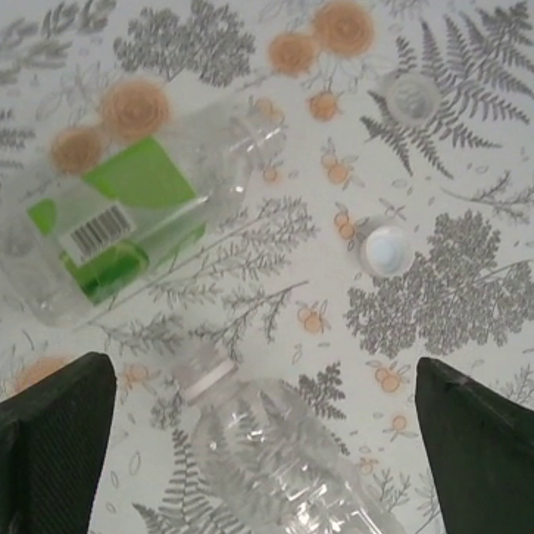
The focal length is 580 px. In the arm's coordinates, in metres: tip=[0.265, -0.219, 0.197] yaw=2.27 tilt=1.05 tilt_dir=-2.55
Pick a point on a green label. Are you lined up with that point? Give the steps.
Green label: at (137, 186)
Where the gripper would land if it went straight down: (212, 379)
Gap right in the picture ≈ -0.040 m
Gap up in the picture ≈ 0.091 m
Picture right, in the arm's axes = (cos(yaw), sin(yaw)) = (cos(2.27), sin(2.27)) = (-0.644, 0.765)
Picture up, in the arm's axes = (-sin(yaw), cos(yaw)) = (-0.765, -0.644)
Move = gap right * picture right + gap up * picture up = -0.040 * (-0.644, 0.765) + 0.091 * (-0.765, -0.644) = (-0.044, -0.089) m
Goal = tip + move = (0.265, -0.219) + (-0.044, -0.089) = (0.221, -0.308) m
Length of the move = sqrt((-0.044)^2 + (-0.089)^2) = 0.099 m
Lined up (within 0.02 m)? 0.099 >= 0.02, so no
